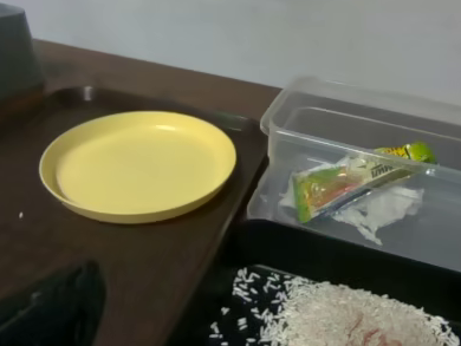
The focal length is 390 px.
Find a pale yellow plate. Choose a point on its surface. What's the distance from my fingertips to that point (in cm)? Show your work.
Where the fingertips would meet: pixel (284, 289), depth ≈ 9.5 cm
Pale yellow plate: pixel (137, 167), depth ≈ 39.5 cm
Ahead = object depth − fingertip depth = 39.5 − 9.5 = 30.0 cm
Right of the fingertips ≈ -15.2 cm
Down from the fingertips ≈ -1.6 cm
Total distance = √(ahead² + right² + down²) = √(30.0² + (-15.2)² + (-1.6)²) = 33.7 cm
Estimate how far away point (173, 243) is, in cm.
31.3
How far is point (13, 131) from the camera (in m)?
0.431
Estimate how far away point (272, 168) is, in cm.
37.7
